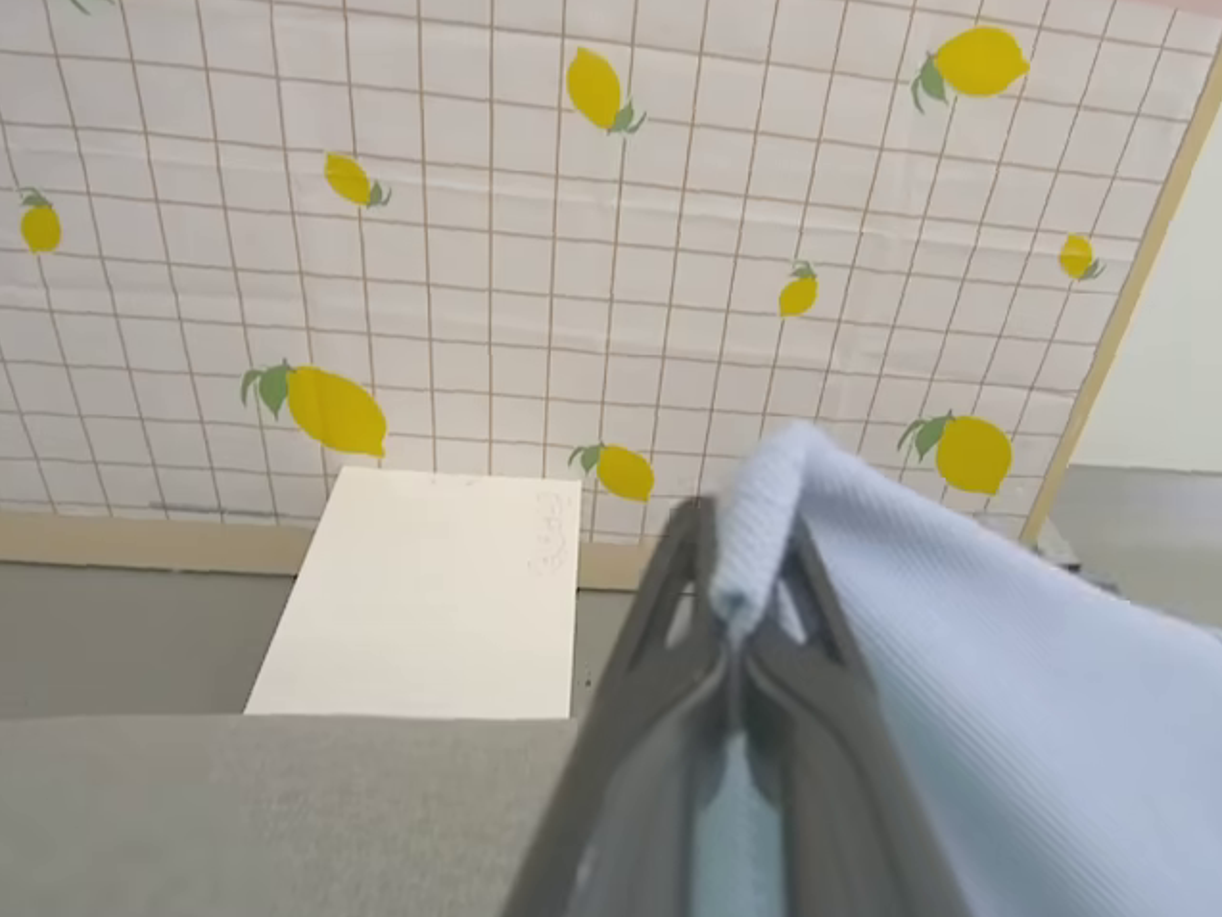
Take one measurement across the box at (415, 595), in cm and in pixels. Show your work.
Real size ~ 22.3 cm
Opposite edges: (292, 589), (574, 603)
Size in pixels = sqrt((574 - 292)**2 + (603 - 589)**2) = 282 px
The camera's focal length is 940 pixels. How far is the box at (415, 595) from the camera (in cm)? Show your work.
Distance from the camera = focal length * real size / size in pixels = 940 * 22.3 / 282 = 74.3 cm
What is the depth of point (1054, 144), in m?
0.740
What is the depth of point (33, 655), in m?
0.822
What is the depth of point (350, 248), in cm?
74.0
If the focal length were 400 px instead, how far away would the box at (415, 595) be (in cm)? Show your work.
Distance from the camera = focal length * real size / size in pixels = 400 * 22.3 / 282 = 31.6 cm
